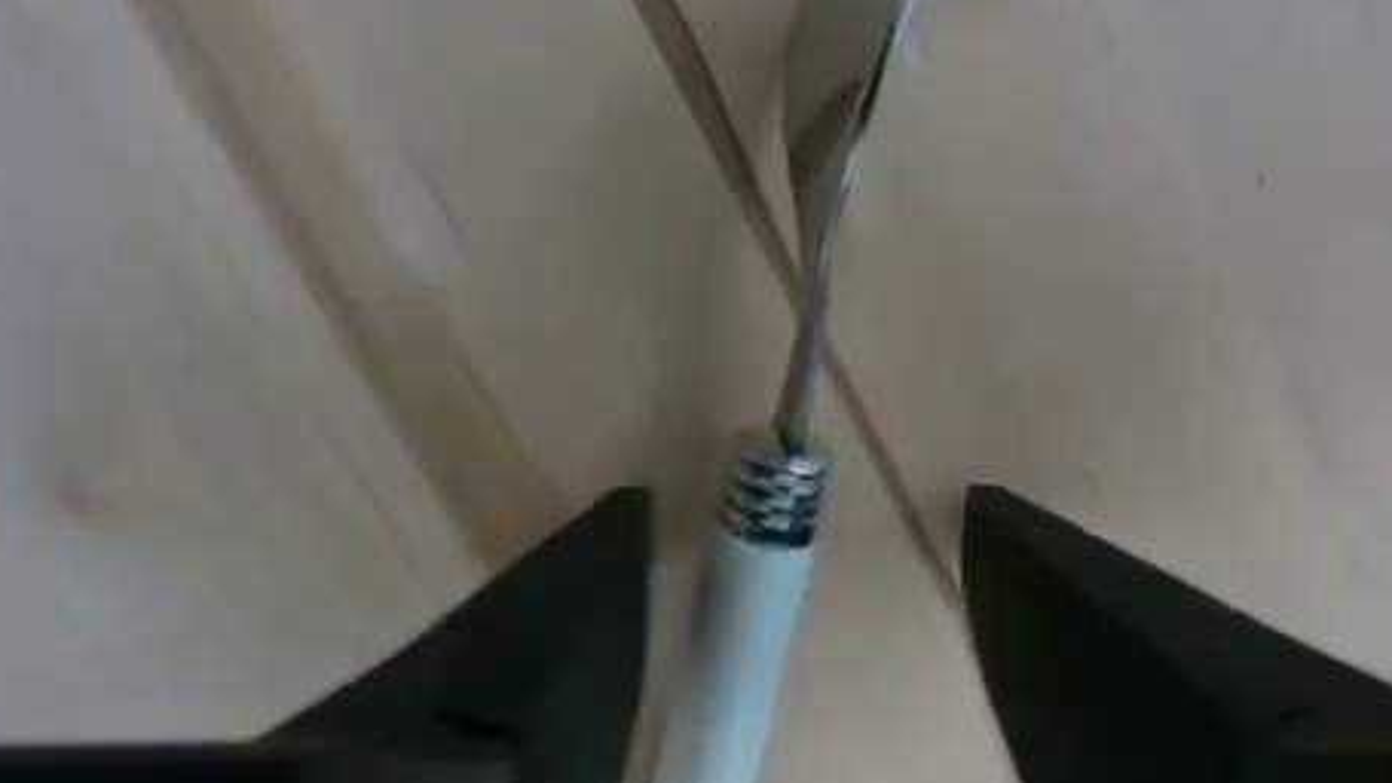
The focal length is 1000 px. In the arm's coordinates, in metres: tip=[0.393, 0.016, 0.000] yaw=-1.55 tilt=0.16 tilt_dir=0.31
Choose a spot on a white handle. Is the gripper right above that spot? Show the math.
White handle: pixel (757, 573)
Going straight down, the gripper lands at: (830, 535)
Gap right in the picture ≈ -0.007 m
Gap up in the picture ≈ -0.001 m
Picture right, in the arm's axes = (cos(yaw), sin(yaw)) = (cos(-1.55), sin(-1.55)) = (0.021, -1.000)
Picture up, in the arm's axes = (-sin(yaw), cos(yaw)) = (1.000, 0.021)
Move = gap right * picture right + gap up * picture up = -0.007 * (0.021, -1.000) + (-0.001) * (1.000, 0.021) = (-0.001, 0.007) m
Target = tip + move = (0.393, 0.016) + (-0.001, 0.007) = (0.392, 0.023) m
Distance to move = sqrt((-0.001)^2 + 0.007^2) = 0.007 m
Lined up (within 0.02 m)? 0.007 < 0.02, so yes
